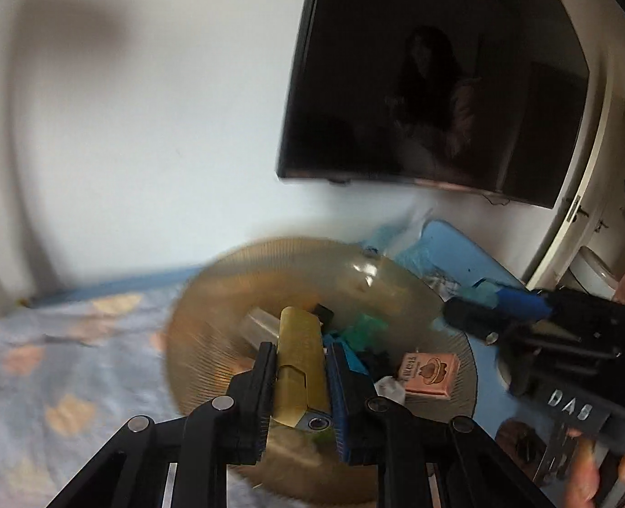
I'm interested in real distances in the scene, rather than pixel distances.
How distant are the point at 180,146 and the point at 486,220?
713 millimetres

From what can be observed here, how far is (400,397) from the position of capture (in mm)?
206

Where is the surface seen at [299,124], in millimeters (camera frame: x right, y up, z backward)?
(-9, 102, -204)

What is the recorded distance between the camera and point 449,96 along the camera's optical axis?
9.70 inches

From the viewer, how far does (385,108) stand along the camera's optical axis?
0.743 ft

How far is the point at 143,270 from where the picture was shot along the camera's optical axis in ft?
1.011

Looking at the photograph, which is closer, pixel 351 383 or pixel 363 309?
pixel 351 383

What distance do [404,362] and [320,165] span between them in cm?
19.8

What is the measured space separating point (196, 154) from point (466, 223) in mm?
594

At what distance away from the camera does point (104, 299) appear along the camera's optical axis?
0.777 ft

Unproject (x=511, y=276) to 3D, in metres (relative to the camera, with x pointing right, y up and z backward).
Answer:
(0.301, -0.026, -0.345)

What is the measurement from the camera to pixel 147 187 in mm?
261

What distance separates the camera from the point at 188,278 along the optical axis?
31.2 centimetres

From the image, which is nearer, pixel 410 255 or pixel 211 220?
pixel 211 220

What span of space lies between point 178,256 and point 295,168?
0.199 metres

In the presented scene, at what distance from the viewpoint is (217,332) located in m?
0.250

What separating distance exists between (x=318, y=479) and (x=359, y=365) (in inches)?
5.10

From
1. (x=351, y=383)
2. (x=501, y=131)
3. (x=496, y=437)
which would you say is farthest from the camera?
(x=501, y=131)

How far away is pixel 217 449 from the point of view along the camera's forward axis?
0.053 metres

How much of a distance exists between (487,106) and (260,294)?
0.377 meters

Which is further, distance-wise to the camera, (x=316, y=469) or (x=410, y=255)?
(x=410, y=255)

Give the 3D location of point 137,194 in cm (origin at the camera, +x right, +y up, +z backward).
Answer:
(-18.9, 7.0, -25.9)

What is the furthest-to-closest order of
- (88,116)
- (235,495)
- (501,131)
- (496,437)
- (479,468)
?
(501,131)
(496,437)
(88,116)
(235,495)
(479,468)
